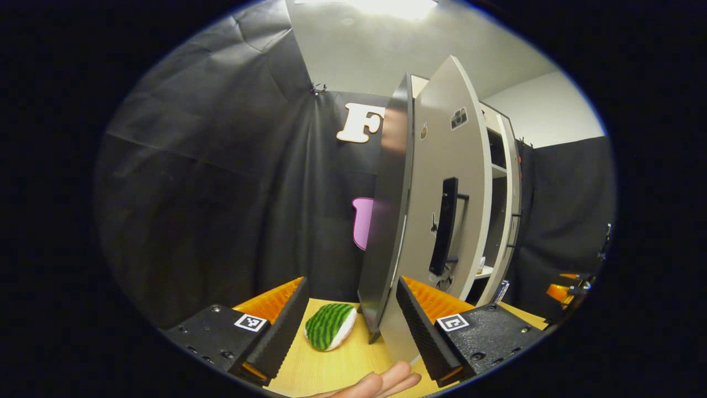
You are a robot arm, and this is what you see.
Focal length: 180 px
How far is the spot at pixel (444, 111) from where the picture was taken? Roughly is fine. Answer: It's roughly 10 inches from the lens.
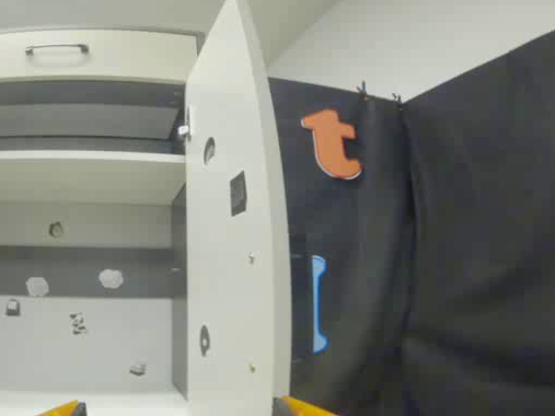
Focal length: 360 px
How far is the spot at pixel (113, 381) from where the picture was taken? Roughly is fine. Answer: It's roughly 25 inches from the lens.
